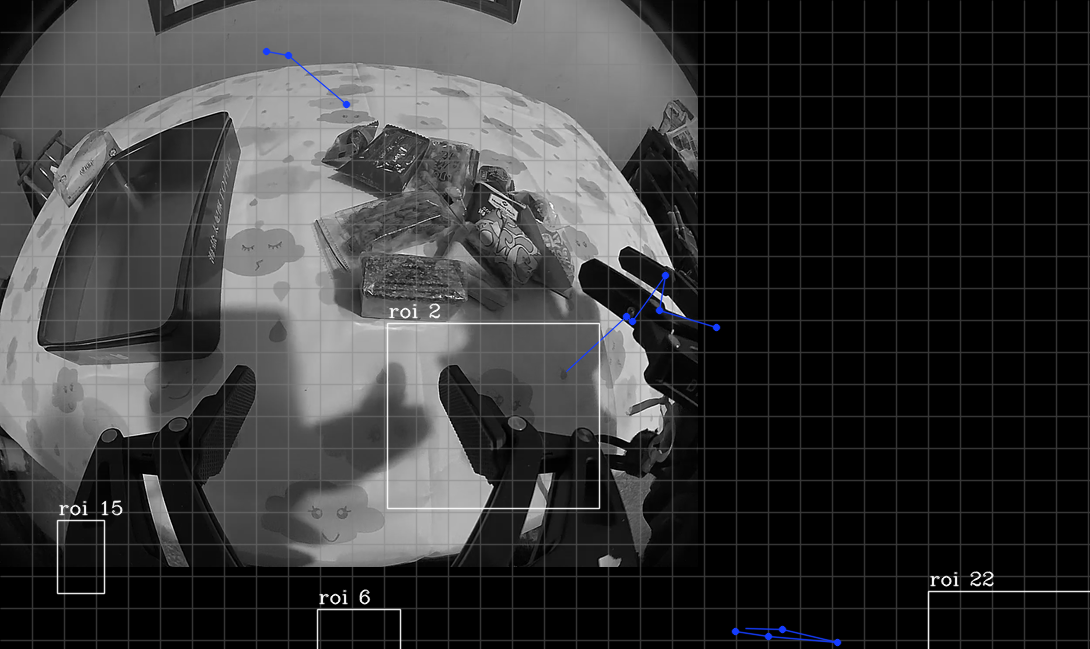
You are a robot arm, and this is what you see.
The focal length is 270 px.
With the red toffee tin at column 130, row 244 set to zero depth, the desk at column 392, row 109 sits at 9.1 cm.
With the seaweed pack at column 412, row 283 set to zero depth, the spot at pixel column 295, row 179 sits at 8.3 cm.
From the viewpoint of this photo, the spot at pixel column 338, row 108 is 28.8 cm away.
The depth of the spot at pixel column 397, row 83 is 34.0 cm.
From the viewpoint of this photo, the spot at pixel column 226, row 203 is 20.0 cm away.
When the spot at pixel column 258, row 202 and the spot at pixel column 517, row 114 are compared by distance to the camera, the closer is the spot at pixel column 258, row 202.
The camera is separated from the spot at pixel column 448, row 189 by 19.6 cm.
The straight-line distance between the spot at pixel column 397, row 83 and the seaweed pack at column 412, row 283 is 40.6 cm.
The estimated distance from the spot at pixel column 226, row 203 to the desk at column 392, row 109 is 25.0 cm.
